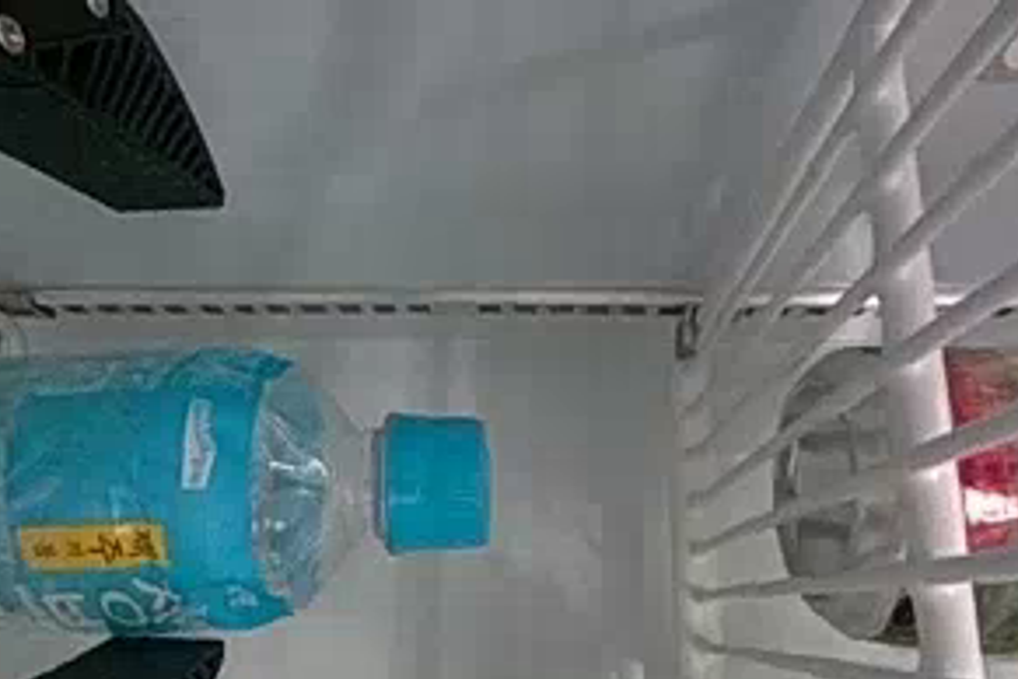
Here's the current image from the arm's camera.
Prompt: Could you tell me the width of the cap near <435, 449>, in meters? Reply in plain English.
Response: The true width of the cap near <435, 449> is 0.022 meters.

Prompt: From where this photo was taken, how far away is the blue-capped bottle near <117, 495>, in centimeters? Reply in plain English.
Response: Looking through the camera, the blue-capped bottle near <117, 495> is about 13.7 centimeters away.

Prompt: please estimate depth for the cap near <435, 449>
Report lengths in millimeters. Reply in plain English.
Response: The z-distance from the camera to the cap near <435, 449> is 158 millimeters.

